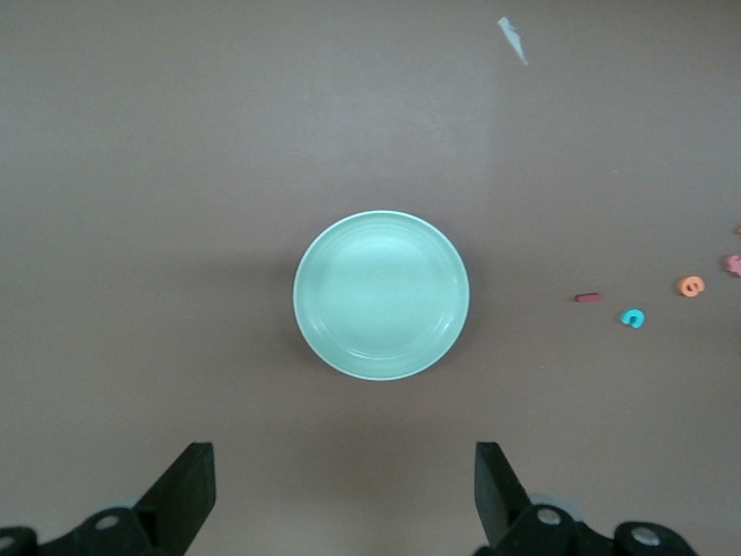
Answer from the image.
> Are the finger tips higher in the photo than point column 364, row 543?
Yes.
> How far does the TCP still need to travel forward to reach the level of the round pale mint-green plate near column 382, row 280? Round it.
36 centimetres.
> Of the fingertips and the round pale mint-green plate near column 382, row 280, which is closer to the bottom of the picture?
The fingertips.
